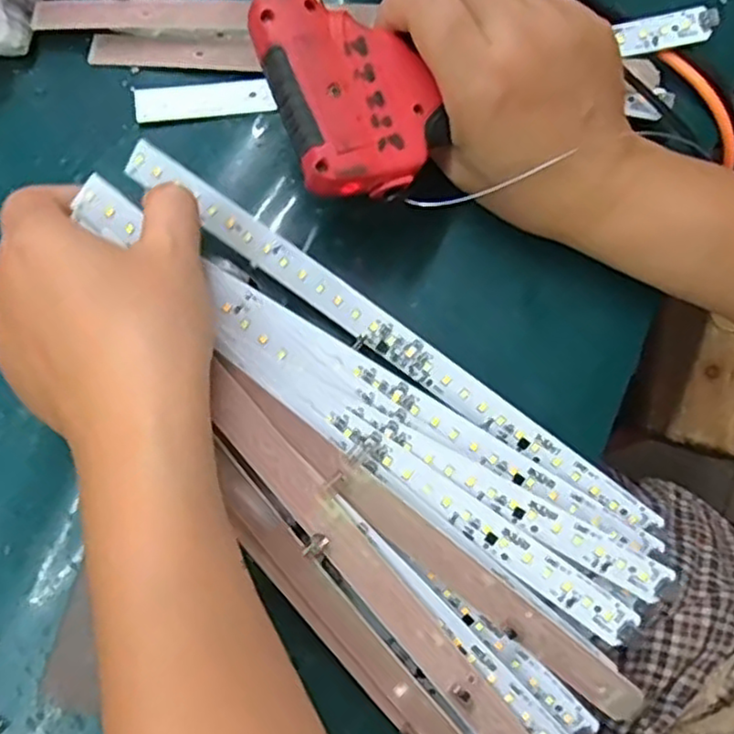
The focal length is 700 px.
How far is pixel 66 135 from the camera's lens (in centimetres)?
35.3

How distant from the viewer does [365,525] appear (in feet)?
0.920

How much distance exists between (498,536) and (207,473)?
12.6 centimetres

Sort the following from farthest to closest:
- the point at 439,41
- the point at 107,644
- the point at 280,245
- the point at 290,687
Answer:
the point at 280,245 > the point at 439,41 > the point at 290,687 > the point at 107,644

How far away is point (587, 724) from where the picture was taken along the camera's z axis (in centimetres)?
28.5

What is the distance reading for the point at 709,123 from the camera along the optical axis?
345mm

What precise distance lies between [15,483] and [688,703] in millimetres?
350

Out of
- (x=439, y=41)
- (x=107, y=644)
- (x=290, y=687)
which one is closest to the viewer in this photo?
(x=107, y=644)

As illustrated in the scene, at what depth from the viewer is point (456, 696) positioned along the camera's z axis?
26.7 cm

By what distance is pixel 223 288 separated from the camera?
293 millimetres

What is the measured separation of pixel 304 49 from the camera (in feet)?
0.917

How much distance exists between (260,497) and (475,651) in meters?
0.106

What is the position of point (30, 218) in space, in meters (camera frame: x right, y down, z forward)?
(-0.124, -0.054, 0.256)

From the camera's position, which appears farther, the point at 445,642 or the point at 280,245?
the point at 280,245

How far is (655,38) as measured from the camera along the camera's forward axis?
34.2 cm

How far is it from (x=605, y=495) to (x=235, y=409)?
163mm

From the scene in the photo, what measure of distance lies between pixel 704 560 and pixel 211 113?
1.214ft

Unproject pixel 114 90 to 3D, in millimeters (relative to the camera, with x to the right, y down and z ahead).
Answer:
(-129, -141, 357)

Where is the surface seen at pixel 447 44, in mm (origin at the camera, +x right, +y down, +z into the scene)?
(32, -127, 274)

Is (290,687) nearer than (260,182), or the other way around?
(290,687)

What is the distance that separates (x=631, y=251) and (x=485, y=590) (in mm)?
160

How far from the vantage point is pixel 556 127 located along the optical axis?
0.285m

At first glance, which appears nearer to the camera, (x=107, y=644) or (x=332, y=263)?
(x=107, y=644)
